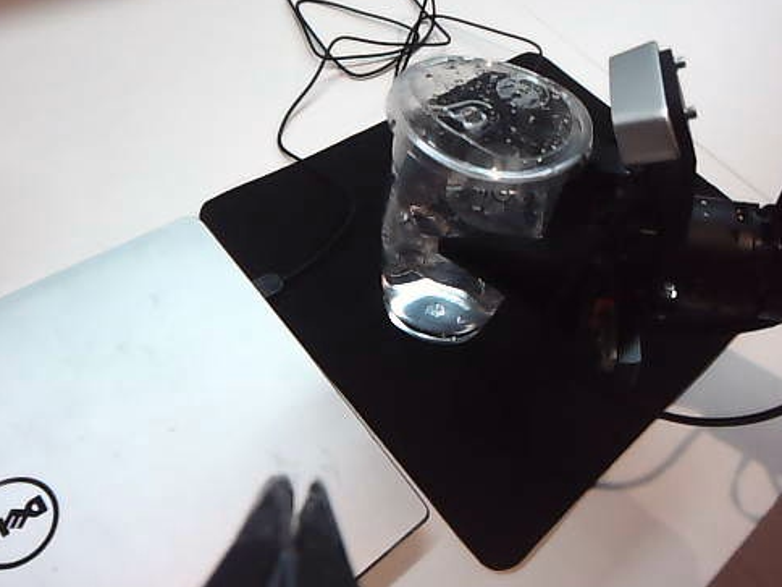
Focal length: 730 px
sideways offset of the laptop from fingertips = 5 in to the left.
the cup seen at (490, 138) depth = 13 in.
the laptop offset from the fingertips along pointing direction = 8 in.
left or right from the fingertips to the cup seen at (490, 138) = Right.
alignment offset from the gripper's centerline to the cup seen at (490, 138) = 2 in to the right; 2 in down.
